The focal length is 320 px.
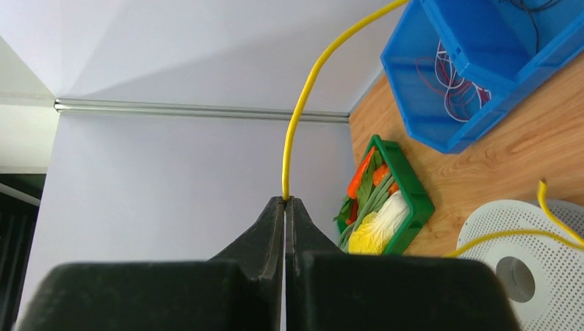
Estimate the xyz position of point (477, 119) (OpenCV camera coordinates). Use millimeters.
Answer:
(277, -69, 474)

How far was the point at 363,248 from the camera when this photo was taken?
742 mm

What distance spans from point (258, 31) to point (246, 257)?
0.75m

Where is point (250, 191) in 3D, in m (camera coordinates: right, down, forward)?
(-0.134, 0.083, 1.004)

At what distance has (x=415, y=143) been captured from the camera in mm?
721

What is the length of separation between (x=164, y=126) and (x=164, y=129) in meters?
0.01

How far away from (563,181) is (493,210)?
0.286 feet

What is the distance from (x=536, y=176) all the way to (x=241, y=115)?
0.83 m

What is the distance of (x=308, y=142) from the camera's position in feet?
3.62

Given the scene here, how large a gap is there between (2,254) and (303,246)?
9.986ft

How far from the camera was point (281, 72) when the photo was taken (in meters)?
0.89

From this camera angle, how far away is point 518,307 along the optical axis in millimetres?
395

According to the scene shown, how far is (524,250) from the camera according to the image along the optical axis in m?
0.39

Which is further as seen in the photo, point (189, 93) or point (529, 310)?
point (189, 93)

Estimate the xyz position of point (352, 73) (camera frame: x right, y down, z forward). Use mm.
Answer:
(172, -264, 906)

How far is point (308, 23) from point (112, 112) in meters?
0.69

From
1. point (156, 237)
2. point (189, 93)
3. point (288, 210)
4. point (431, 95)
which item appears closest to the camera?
point (288, 210)

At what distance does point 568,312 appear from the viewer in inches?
13.29

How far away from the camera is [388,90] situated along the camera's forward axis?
2.765 feet

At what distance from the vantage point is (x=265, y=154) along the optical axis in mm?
1057

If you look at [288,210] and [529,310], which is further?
[529,310]

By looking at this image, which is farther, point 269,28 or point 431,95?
point 269,28

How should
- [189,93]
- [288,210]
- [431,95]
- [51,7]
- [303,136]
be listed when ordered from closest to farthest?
[288,210], [431,95], [51,7], [189,93], [303,136]
